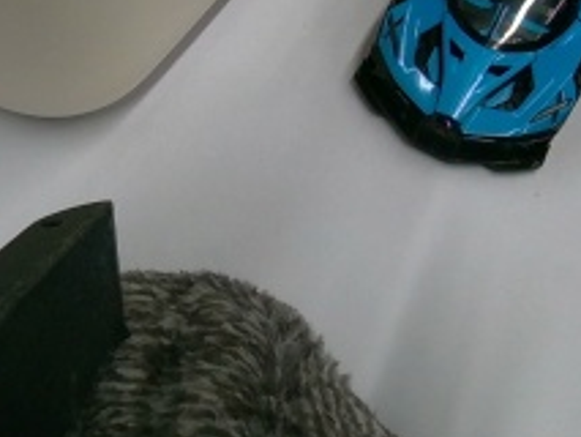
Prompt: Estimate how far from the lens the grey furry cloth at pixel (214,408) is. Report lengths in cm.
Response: Roughly 9.7 centimetres from the viewpoint.

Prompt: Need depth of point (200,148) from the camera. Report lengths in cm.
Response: Approximately 18.4 centimetres.

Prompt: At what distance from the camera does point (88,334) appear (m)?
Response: Its depth is about 0.085 metres.

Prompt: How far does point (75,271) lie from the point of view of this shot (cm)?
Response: Approximately 8.0 centimetres.

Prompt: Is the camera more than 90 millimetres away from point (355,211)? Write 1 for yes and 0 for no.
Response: 1

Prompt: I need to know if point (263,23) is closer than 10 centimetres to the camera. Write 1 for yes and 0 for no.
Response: 0

